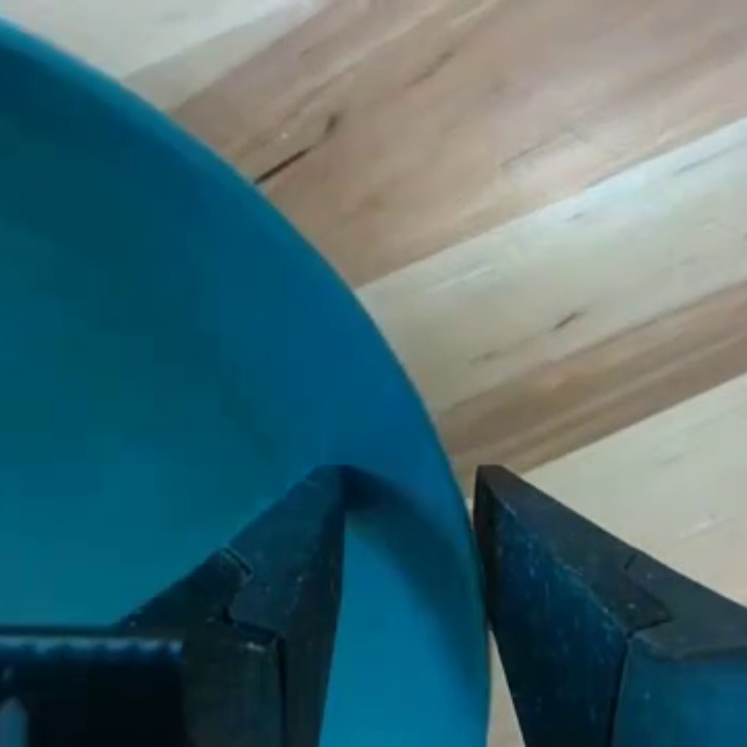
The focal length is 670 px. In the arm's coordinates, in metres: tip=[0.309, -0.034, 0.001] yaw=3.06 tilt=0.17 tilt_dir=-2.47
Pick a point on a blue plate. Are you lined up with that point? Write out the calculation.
Blue plate: pixel (42, 355)
Where the gripper would land: (418, 496)
Error right in the image ≈ -0.061 m
Error up in the image ≈ 0.022 m
Image right, in the arm's axes = (cos(yaw), sin(yaw)) = (cos(3.06), sin(3.06)) = (-0.997, 0.082)
Image up, in the arm's axes = (-sin(yaw), cos(yaw)) = (-0.082, -0.997)
Move = error right × image right + error up × image up = -0.061 × (-0.997, 0.082) + 0.022 × (-0.082, -0.997) = (0.059, -0.027) m
New position = tip + move = (0.309, -0.034) + (0.059, -0.027) = (0.368, -0.061) m
Distance to move = √(0.059² + (-0.027)²) = 0.065 m
Lined up (within 0.02 m)? 0.065 ≥ 0.02, so no
